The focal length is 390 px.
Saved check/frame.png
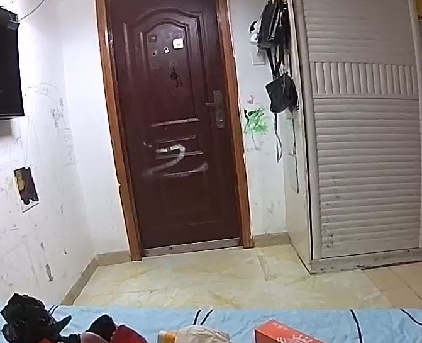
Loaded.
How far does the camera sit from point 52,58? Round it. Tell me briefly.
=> 2.4m, roughly.
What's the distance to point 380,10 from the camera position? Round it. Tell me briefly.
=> 2.0m or so.
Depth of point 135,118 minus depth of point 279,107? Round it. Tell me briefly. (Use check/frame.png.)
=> 0.5m behind.
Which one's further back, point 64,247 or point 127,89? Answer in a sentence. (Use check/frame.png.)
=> The more distant is point 127,89.
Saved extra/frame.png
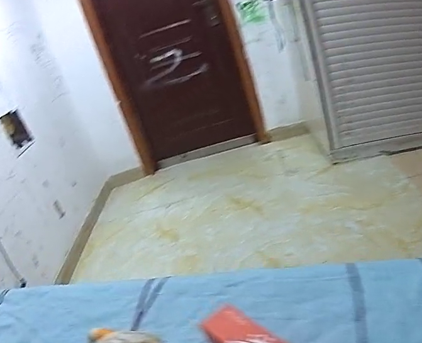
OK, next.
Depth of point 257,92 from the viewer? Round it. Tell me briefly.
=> About 2.6m from the camera.
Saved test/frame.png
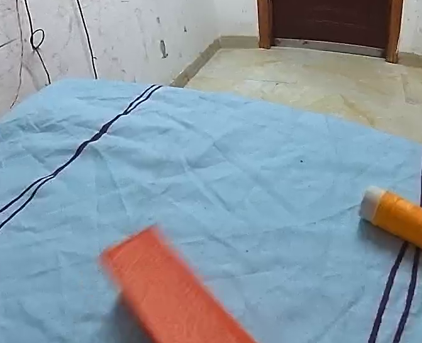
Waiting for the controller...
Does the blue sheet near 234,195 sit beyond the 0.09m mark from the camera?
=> Yes
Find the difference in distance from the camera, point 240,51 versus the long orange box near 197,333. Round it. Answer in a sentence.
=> Point 240,51 is farther by 2.4m.
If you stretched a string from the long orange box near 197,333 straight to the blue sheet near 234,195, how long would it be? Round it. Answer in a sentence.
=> That's roughly 0.1m.
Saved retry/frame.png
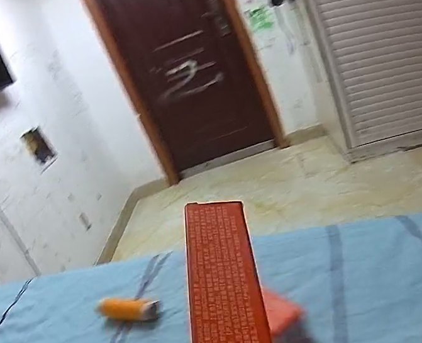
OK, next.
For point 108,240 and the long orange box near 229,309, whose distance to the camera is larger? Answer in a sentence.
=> That would be point 108,240.
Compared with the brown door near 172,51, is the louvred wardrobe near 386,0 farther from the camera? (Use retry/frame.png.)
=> No
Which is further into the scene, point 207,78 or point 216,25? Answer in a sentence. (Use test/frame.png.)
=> That's point 216,25.
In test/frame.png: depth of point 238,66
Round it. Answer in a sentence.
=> Its depth is about 2.3m.
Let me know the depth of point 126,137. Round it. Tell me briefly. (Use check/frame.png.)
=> Looks like 2.7m.
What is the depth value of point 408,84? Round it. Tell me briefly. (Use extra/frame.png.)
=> Roughly 1.9m from the viewpoint.
